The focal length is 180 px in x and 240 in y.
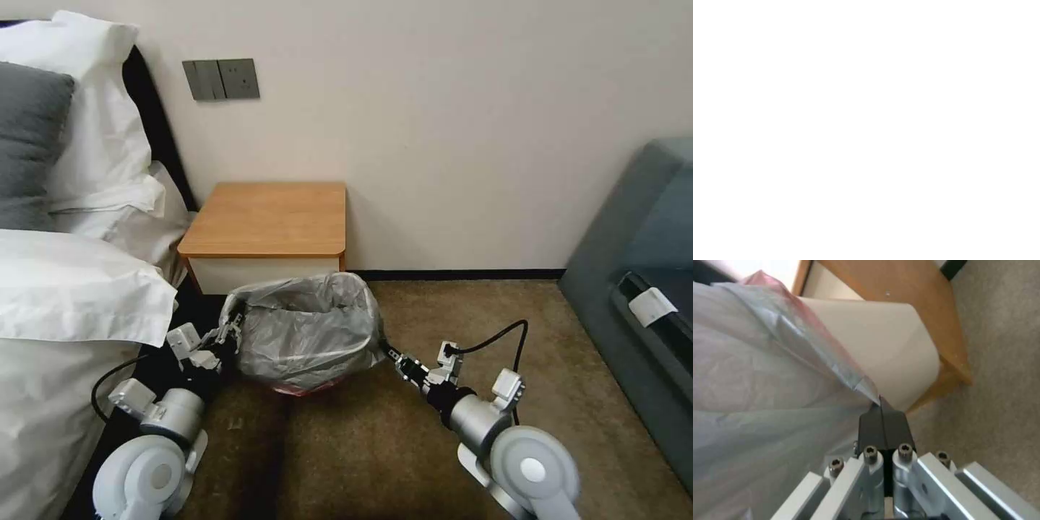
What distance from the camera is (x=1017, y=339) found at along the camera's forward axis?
1.325ft

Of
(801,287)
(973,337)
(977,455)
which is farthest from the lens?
(973,337)

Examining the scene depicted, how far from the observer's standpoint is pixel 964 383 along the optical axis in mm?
483

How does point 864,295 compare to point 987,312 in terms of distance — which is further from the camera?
point 987,312

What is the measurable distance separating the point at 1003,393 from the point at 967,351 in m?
0.138

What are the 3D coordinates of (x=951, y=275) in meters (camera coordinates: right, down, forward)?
(0.297, -0.299, 0.615)

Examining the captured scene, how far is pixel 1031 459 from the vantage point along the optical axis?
0.334m

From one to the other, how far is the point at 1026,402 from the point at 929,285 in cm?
32.0

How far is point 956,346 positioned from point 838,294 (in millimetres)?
336

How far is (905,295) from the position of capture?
398 mm

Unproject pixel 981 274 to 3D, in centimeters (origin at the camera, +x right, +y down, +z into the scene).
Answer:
(34.2, -25.8, 52.6)

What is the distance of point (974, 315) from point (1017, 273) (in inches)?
4.35

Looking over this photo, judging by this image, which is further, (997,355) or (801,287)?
(997,355)

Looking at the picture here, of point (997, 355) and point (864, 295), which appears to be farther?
point (997, 355)

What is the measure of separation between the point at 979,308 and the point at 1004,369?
0.168 m

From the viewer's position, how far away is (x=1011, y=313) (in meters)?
0.428

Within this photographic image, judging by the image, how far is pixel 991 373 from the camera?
1.419ft

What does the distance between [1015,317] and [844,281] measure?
0.409 m

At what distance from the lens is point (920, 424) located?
22.36 inches

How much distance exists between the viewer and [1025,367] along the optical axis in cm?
37.7

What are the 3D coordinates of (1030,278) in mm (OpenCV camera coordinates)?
(383, -194, 414)

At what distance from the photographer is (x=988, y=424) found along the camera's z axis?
16.18 inches

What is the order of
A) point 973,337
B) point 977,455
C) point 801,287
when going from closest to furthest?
1. point 801,287
2. point 977,455
3. point 973,337
